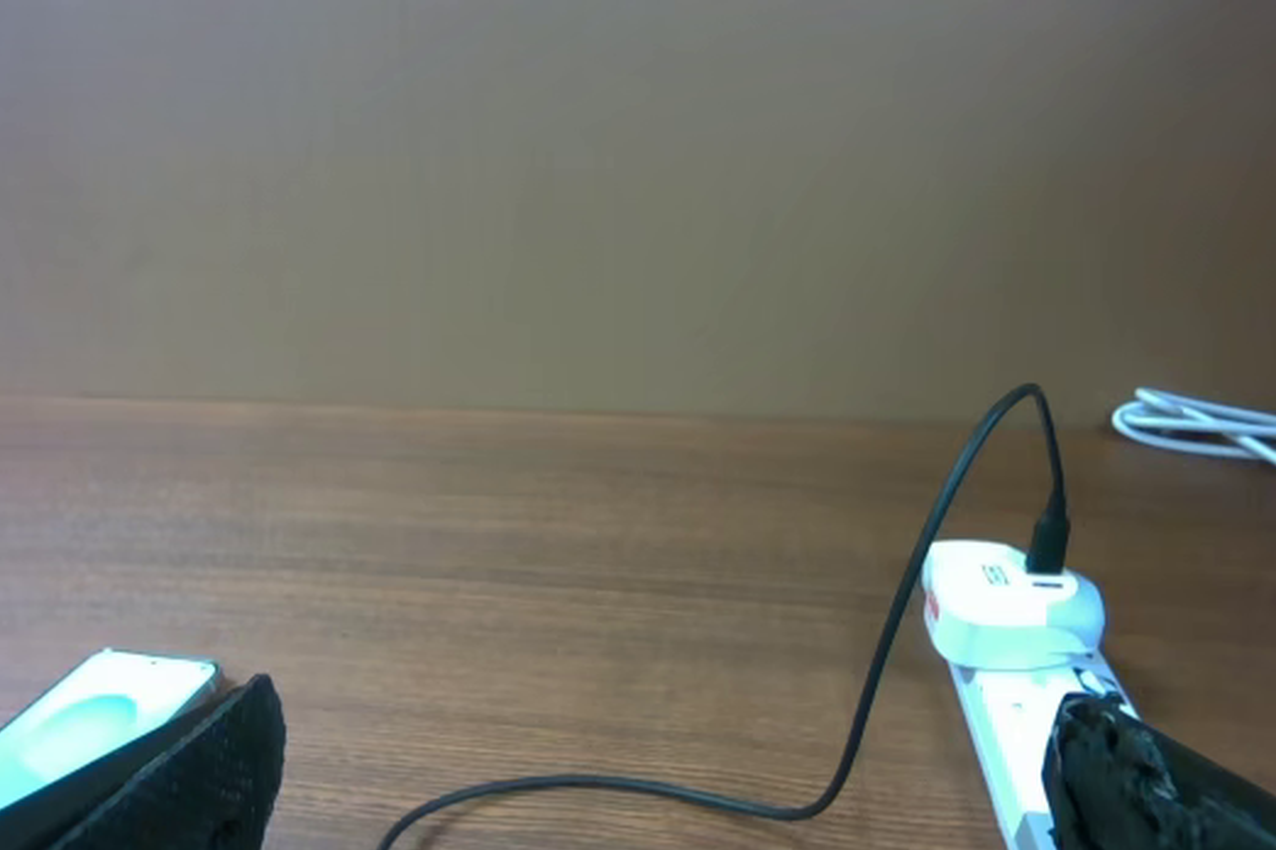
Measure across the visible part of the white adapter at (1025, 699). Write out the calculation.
Actual size ≈ 6.6 cm
Edges: (969, 720), (1111, 669)
Size in pixels = √((1111 − 969)² + (720 − 669)²) = 151 px
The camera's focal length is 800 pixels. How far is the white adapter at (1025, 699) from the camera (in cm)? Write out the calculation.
Distance = focal length × actual size / size in pixels = 800 × 6.6 / 151 = 35.0 cm
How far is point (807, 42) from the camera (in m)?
0.524
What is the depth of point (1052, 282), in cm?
58.4
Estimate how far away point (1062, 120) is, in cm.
53.5
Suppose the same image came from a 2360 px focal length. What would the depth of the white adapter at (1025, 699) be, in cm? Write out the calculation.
Distance = focal length × actual size / size in pixels = 2360 × 6.6 / 151 = 103.2 cm
